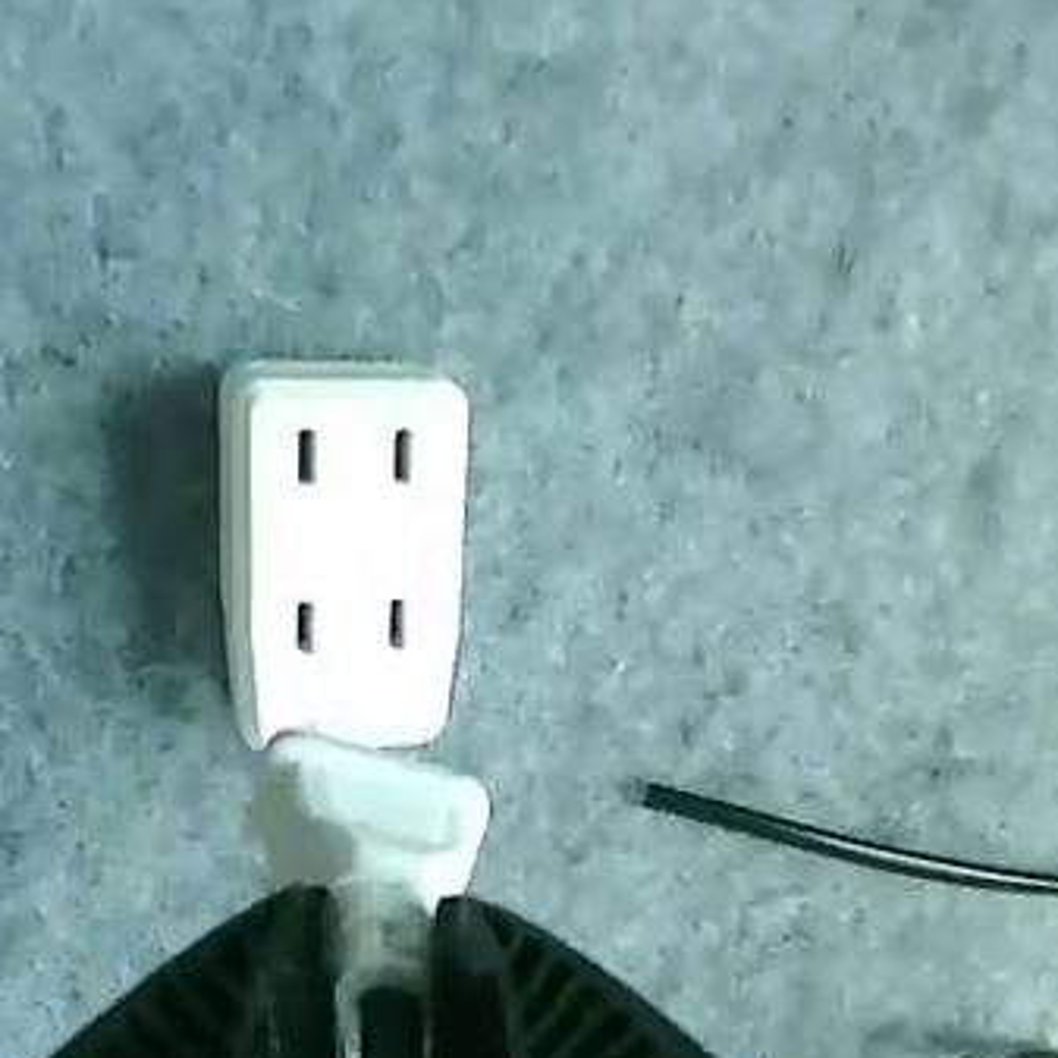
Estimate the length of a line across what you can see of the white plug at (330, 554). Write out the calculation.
Physical span ~ 3.0 cm
Endpoints: (224, 554), (463, 554)
Apparent span = 463 - 224 = 239 px
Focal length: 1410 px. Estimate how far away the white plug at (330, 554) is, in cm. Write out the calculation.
Distance from the camera = focal length * physical span / apparent span = 1410 * 3.0 / 239 = 17.7 cm
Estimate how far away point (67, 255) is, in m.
0.179
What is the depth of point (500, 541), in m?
0.203
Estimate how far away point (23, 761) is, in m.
0.192
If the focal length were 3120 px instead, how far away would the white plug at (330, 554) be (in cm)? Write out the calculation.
Distance from the camera = focal length * physical span / apparent span = 3120 * 3.0 / 239 = 39.2 cm
